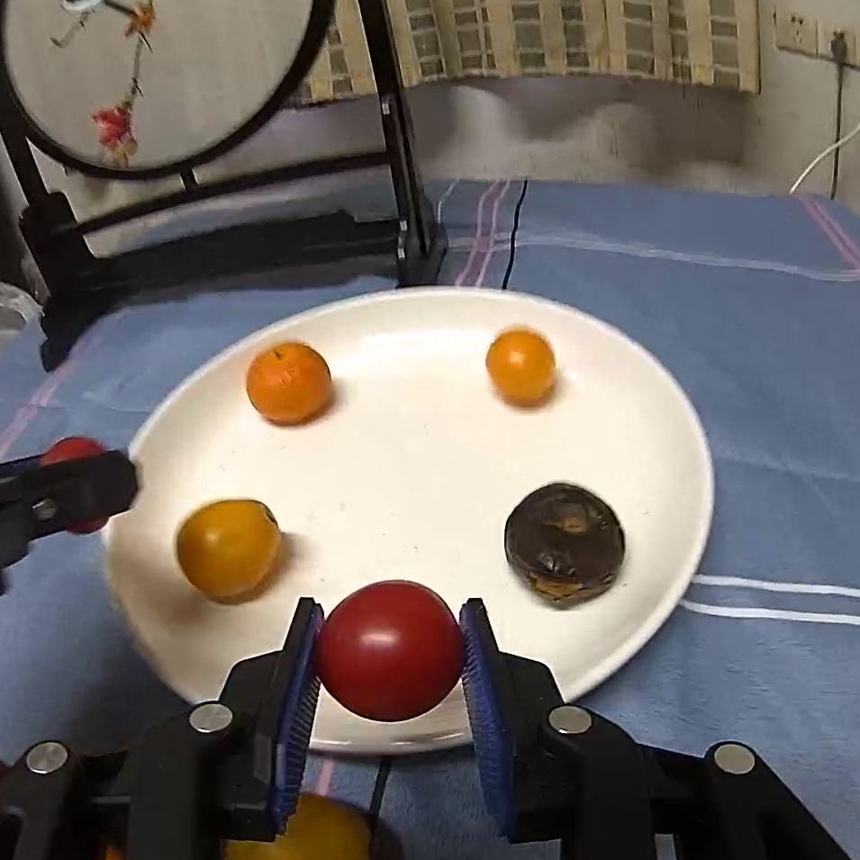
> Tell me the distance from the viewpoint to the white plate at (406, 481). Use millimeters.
About 248 millimeters
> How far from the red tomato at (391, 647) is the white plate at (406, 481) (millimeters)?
About 151 millimeters
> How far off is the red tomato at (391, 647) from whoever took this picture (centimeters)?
About 10.0 centimeters
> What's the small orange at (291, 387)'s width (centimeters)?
About 4.4 centimeters
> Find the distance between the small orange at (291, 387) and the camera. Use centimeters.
About 27.2 centimeters
